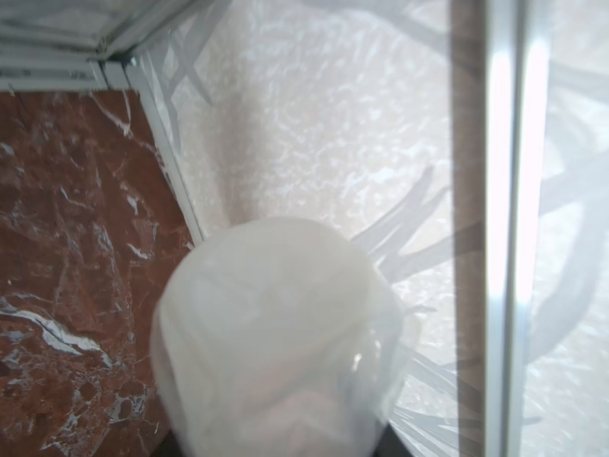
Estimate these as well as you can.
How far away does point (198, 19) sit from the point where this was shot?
28.1 cm

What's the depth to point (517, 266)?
23.3 cm

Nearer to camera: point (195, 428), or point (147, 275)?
point (195, 428)

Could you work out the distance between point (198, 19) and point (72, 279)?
30.4 cm

